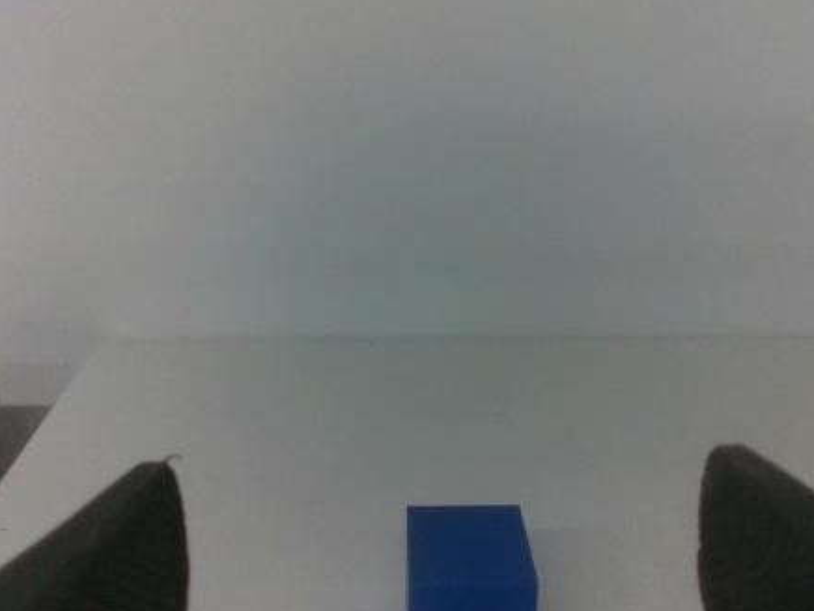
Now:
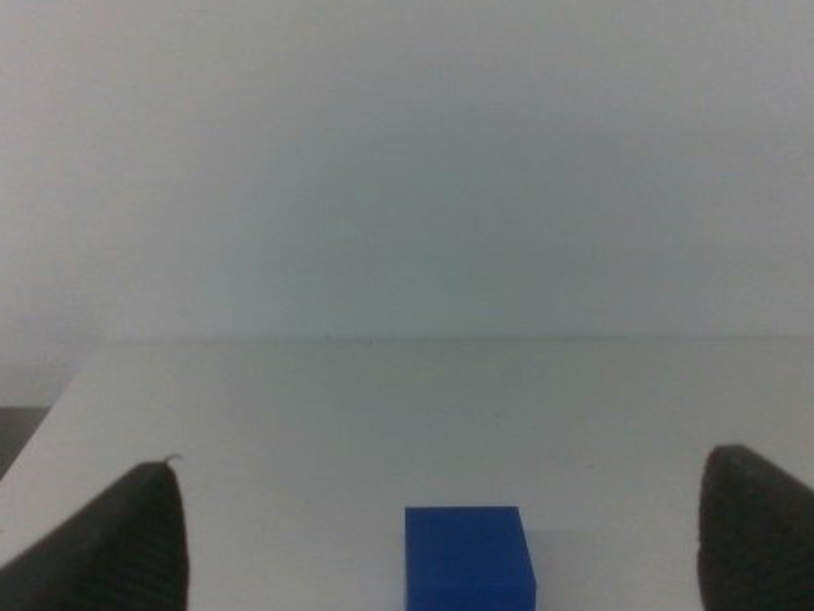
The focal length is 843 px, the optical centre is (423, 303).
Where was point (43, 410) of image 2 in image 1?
[44, 408]
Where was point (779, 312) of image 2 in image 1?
[780, 312]
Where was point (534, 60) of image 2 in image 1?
[536, 60]
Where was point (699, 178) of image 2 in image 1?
[700, 177]
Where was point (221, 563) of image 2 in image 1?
[223, 562]
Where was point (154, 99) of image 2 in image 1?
[155, 98]
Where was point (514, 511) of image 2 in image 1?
[516, 509]
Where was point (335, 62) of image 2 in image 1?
[336, 61]
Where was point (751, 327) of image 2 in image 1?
[752, 327]
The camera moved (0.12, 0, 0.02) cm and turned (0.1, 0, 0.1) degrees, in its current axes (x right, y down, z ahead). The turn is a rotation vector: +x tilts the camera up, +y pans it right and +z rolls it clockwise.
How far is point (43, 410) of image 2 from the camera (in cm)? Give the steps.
Match in image 1: (44, 408)
Lens distortion: small
Without the rotation = (44, 408) rotated by (-0.1, 0, -0.1) degrees = (44, 410)
Shift in x = 44 − 43 = 1 px, too small to triangulate
Estimated depth ≈ 66.2 cm
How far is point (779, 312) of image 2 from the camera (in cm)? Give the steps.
Match in image 1: (780, 312)
Lens distortion: small
Without the rotation = (780, 312) rotated by (-0.1, 0, -0.1) degrees = (780, 313)
Shift in x = 780 − 779 = 1 px, too small to triangulate
Estimated depth ≈ 64.8 cm
